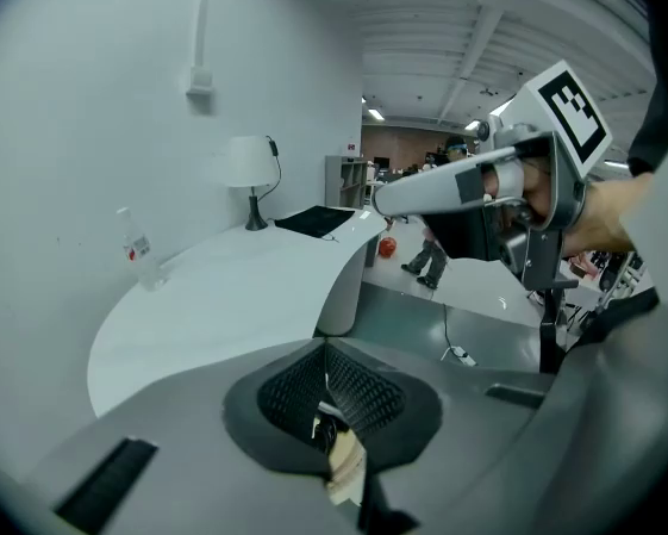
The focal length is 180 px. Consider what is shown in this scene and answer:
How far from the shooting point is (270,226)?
71.5 cm

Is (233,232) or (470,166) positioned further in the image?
(233,232)

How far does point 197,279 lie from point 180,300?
0.084 metres

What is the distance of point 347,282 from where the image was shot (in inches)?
35.98

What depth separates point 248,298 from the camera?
386 millimetres

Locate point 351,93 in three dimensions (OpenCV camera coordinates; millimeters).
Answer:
(192, -1629, 1260)

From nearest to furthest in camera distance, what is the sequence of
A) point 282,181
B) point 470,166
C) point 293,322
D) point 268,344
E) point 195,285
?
point 470,166
point 268,344
point 293,322
point 195,285
point 282,181

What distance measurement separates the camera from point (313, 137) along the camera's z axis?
1.005 meters

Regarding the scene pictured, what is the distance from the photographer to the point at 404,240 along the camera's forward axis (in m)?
2.802

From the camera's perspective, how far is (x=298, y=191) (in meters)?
1.043

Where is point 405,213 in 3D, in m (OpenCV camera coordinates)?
(0.053, -0.039, 0.125)

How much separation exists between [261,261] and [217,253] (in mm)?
176

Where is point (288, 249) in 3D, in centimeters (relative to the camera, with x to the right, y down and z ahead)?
(-14.7, -5.7, 57.0)

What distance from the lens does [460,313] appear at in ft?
4.262

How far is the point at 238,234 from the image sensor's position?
646 millimetres

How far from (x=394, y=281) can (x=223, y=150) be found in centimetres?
190.8

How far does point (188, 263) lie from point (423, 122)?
19.525 ft

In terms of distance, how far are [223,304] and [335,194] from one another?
1.232m

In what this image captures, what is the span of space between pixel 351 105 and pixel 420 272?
1.971 m

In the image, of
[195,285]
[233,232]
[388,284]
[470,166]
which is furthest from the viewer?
[388,284]

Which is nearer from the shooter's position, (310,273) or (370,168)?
(310,273)

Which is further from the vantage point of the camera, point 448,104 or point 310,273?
point 448,104

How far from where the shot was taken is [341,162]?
122.9 cm
